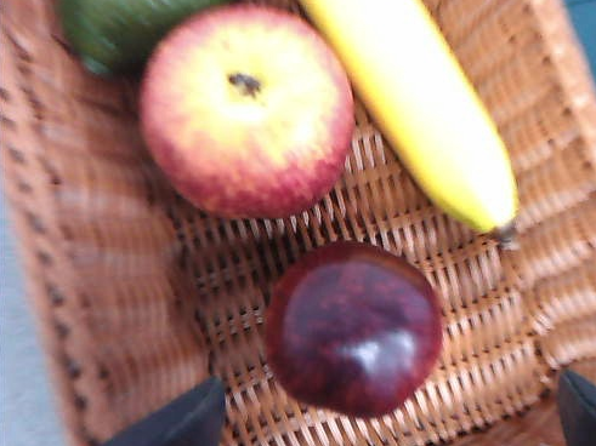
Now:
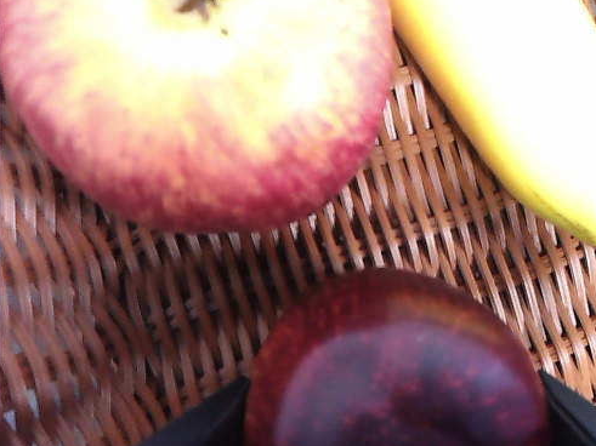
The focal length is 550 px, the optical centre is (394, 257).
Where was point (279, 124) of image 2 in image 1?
[288, 149]
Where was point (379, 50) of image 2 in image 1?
[344, 113]
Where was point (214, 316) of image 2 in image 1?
[241, 280]
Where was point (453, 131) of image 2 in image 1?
[400, 165]
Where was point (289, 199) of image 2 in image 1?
[292, 191]
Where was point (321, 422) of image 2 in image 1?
[306, 306]
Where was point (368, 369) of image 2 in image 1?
[333, 280]
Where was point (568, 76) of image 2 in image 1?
[458, 131]
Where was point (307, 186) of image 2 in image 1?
[302, 184]
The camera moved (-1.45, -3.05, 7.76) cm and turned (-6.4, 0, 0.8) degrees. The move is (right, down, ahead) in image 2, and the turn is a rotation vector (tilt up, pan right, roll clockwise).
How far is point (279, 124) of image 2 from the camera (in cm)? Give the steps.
In image 1: (288, 149)
Lens distortion: small
With the camera's turn undone = (288, 149) rotated by (6.4, 0, -0.8) degrees = (283, 85)
Shift in y = 85 - 124 = -39 px
Pixels from centre = 85 - 257 = -172 px
Depth = (focal length · move down - pixels from centre · move ahead) / shift = (550 · (-3.05) - (-172) · 7.76) / (-39) = (-1677.5 - (-1334.72)) / (-39) = -342.78 / (-39) = 8.8 cm
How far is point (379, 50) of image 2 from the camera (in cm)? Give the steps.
In image 1: (344, 113)
Lens distortion: small
With the camera's turn undone = (344, 113) rotated by (6.4, 0, -0.8) degrees = (340, 46)
Shift in x = 340 - 379 = -39 px
Pixels from centre = 340 - 394 = -54 px
Depth = (focal length · move right - pixels from centre · move ahead) / shift = (550 · (-1.45) - (-54) · 7.76) / (-39) = (-797.5 - (-419.04)) / (-39) = -378.46 / (-39) = 9.7 cm
